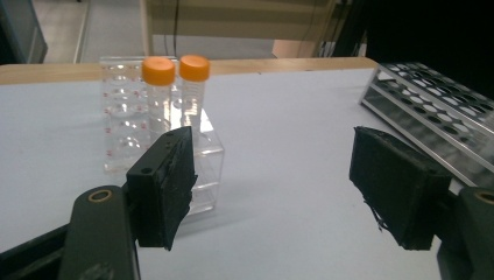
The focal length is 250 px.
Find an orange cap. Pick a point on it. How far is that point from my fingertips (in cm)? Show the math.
Where the fingertips would meet: at (268, 156), depth: about 11.4 cm
Orange cap: at (159, 67), depth: about 15.8 cm
Ahead = object depth - fingertip depth = 15.8 - 11.4 = 4.4 cm
Right of the fingertips: about -6.4 cm
Down from the fingertips: about -5.3 cm
Distance = sqrt(ahead^2 + right^2 + down^2) = sqrt(4.4^2 + (-6.4)^2 + (-5.3)^2) = 9.4 cm
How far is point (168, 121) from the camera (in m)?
0.19
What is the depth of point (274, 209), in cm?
23.7
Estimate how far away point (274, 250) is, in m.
0.21
